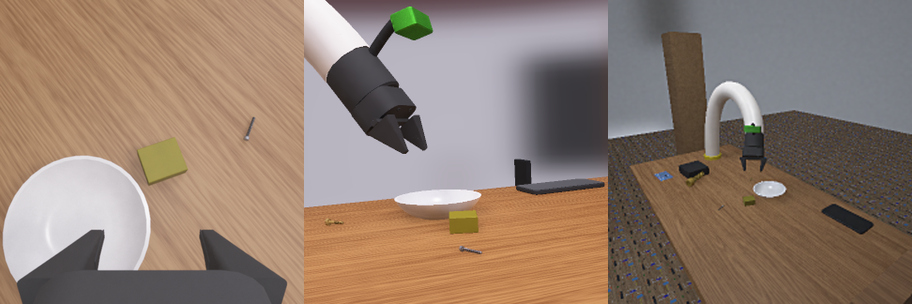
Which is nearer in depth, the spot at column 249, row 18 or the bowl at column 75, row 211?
the bowl at column 75, row 211

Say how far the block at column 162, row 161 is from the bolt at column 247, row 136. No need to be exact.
0.09 m

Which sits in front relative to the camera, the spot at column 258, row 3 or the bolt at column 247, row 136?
the bolt at column 247, row 136

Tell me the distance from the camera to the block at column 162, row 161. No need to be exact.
0.23 m

